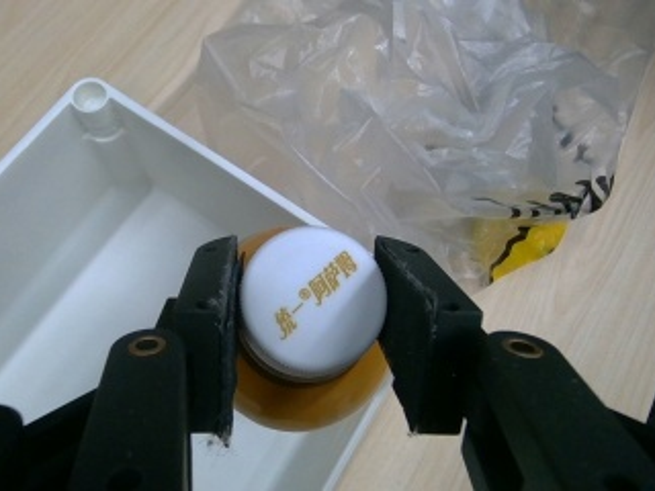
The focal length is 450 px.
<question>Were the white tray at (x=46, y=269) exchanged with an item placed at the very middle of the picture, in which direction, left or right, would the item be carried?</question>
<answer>left</answer>
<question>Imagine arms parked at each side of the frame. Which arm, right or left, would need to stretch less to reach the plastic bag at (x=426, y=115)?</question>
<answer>right</answer>
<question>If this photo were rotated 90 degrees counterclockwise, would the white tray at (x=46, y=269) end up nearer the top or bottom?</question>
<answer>bottom</answer>
